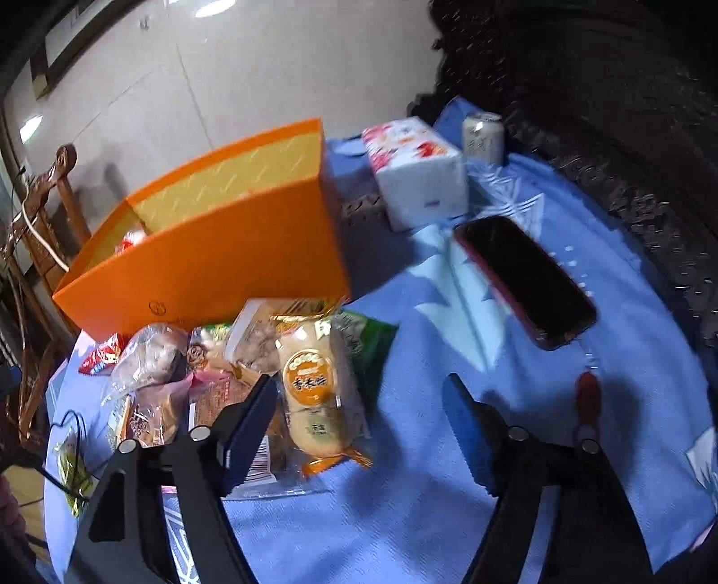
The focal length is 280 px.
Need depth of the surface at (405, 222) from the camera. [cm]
27.8 cm from the camera.
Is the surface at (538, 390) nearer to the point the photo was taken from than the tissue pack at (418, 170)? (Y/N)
Y
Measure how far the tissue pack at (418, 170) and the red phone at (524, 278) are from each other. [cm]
Somewhere around 13.8 cm.
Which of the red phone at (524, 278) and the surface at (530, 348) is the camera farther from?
The red phone at (524, 278) is the farther one.
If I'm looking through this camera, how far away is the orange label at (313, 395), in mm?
147 mm, roughly.
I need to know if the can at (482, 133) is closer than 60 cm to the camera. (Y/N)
Y
